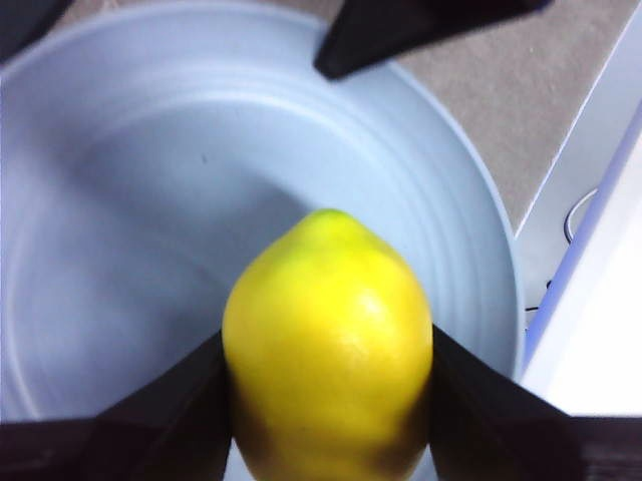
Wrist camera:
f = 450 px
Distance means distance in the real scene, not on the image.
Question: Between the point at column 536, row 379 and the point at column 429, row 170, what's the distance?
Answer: 143 millimetres

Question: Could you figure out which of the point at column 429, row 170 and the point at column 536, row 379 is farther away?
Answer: the point at column 536, row 379

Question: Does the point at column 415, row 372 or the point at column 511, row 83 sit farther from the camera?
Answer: the point at column 511, row 83

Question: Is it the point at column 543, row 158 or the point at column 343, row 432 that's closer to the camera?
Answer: the point at column 343, row 432

